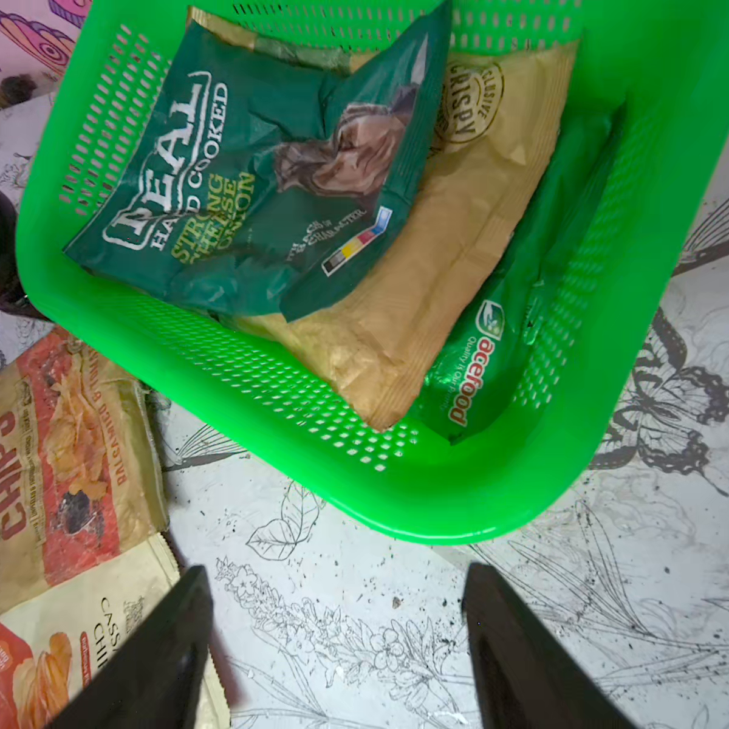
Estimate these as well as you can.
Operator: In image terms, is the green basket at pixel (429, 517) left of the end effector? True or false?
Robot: false
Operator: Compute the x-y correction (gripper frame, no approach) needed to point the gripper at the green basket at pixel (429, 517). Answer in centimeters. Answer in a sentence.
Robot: Aligning the claw with the green basket at pixel (429, 517) in gripper coordinates takes 3.3 cm to the right and 3.2 cm down.
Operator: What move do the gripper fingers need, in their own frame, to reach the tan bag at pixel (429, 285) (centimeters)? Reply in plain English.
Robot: 4.3 cm to the right, 2.6 cm up and 13.8 cm forward, relative to the hand.
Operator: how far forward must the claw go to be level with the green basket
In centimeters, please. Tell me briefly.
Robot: Something like 5.1 cm.
